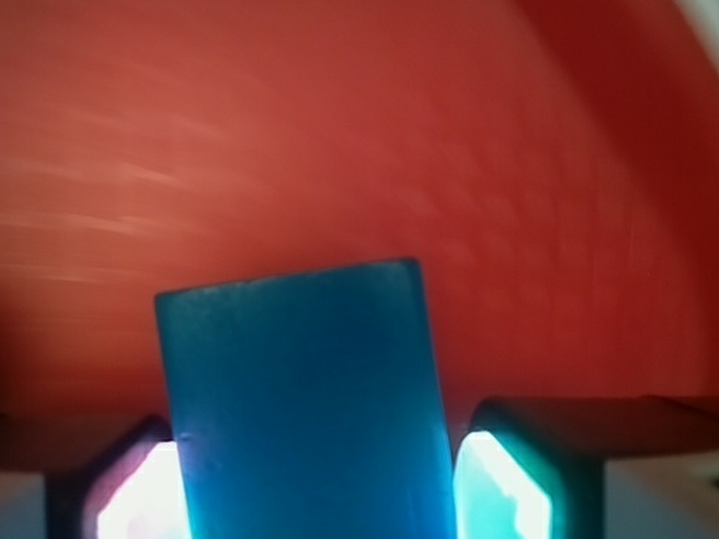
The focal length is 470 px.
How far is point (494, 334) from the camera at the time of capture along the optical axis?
0.104m

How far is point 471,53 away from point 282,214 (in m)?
0.053

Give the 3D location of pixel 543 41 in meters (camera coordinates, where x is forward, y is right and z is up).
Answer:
(0.106, 0.041, 0.050)

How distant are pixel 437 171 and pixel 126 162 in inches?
2.41

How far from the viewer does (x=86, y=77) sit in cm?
7.8

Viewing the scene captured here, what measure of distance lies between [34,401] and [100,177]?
4.3 cm

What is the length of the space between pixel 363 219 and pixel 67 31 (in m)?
0.065

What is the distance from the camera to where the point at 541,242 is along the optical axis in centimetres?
10.7

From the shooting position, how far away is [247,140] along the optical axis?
88 millimetres

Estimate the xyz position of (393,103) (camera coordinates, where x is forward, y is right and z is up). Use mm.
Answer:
(96, 7, 34)

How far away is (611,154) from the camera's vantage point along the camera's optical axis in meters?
0.112

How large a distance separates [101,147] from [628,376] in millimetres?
125

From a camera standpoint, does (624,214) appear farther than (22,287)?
Yes

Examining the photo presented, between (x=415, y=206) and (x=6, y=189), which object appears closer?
(x=6, y=189)

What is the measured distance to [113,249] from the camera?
0.081 meters

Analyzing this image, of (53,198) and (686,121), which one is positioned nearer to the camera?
(53,198)

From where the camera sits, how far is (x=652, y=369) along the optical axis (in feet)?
0.385

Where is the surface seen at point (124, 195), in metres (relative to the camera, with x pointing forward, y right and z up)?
(0.081, -0.043, 0.014)

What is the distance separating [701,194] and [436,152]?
0.232 feet

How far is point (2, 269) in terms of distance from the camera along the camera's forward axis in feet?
0.248

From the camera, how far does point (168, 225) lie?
0.084 m
